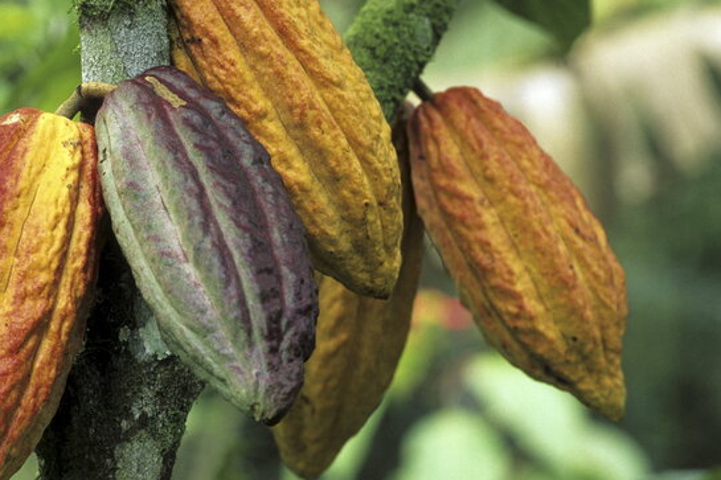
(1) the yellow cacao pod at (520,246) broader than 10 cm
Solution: No
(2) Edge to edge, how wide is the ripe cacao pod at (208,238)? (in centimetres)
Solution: 7.2 cm
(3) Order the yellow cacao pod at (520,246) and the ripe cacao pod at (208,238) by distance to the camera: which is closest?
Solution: The ripe cacao pod
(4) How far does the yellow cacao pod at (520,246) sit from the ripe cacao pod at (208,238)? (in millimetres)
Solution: 217 mm
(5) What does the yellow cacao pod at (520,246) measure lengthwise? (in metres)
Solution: 0.192 m
